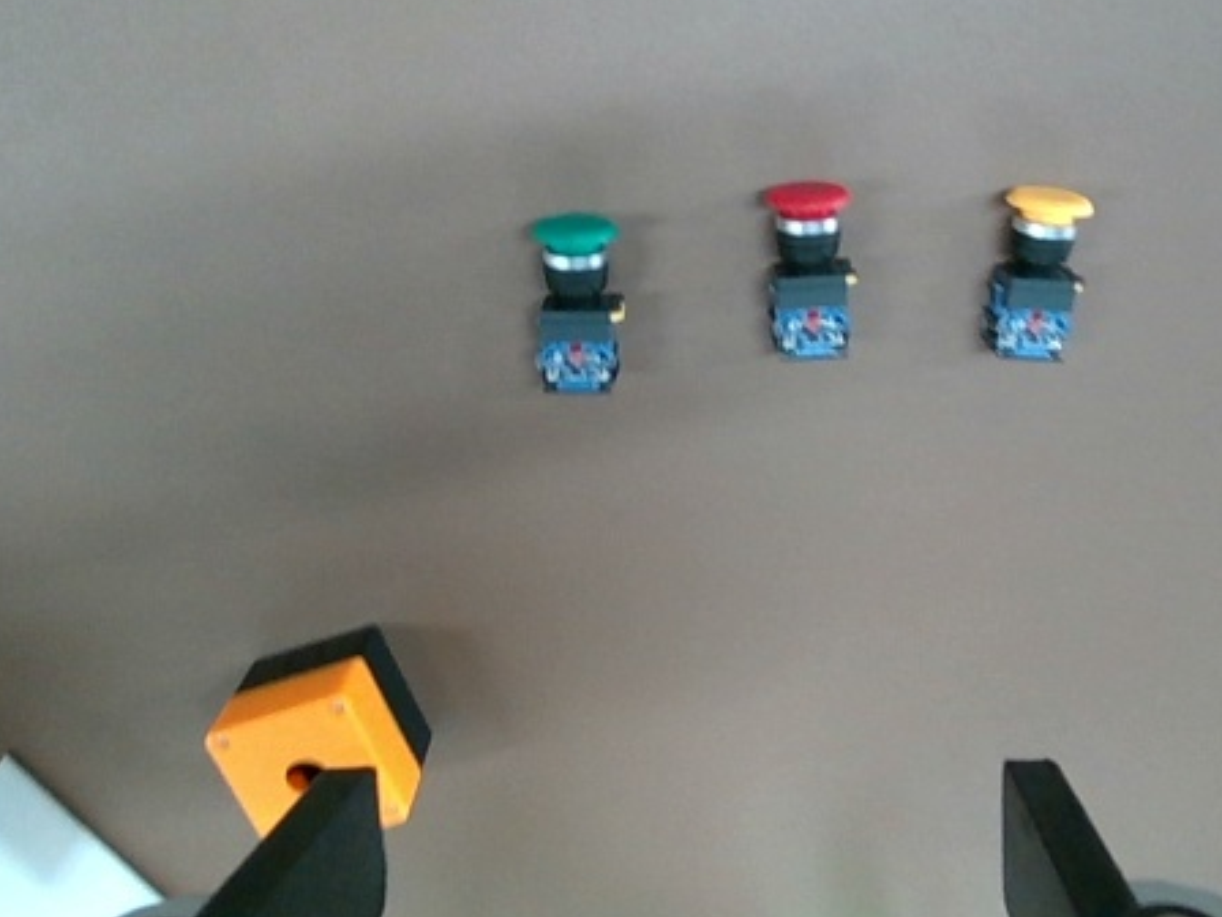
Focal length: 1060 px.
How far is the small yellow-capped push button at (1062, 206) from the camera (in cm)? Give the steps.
Real size ≈ 3.7 cm
Opposite edges: (1010, 206), (1092, 206)
Apparent size = 1092 - 1010 = 82 px
Depth = focal length × real size / apparent size = 1060 × 3.7 / 82 = 47.8 cm
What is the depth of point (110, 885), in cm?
57.0
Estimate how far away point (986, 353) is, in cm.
53.1
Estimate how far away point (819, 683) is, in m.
0.591
